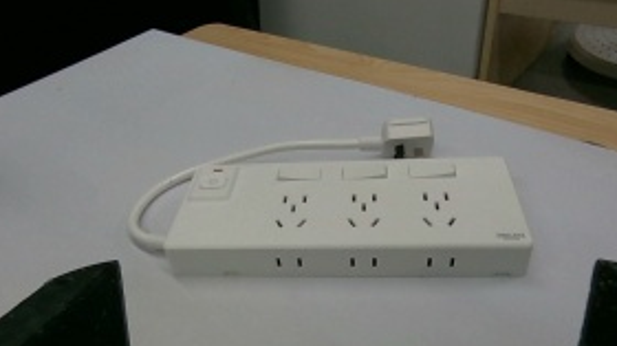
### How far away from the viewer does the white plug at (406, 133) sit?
33.9 cm

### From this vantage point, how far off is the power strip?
28.6 cm

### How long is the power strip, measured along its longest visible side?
20.9 cm

